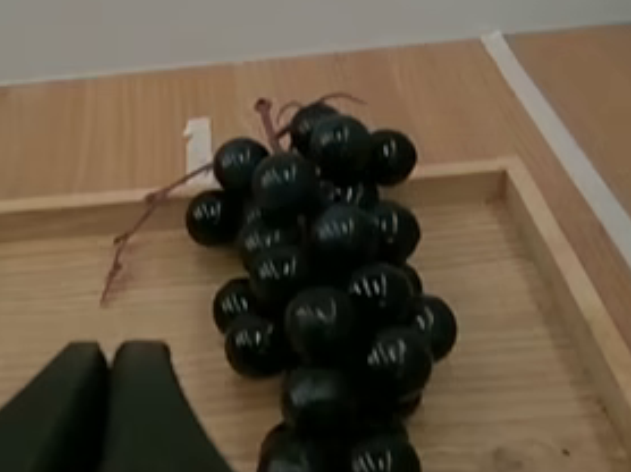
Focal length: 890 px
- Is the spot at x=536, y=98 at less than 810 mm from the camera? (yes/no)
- Yes
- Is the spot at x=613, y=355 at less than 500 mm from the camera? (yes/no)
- Yes
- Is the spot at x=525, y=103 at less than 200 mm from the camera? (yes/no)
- No
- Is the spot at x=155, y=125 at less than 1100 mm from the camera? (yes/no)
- Yes
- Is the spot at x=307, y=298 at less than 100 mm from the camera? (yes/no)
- No
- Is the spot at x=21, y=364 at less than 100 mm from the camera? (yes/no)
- No
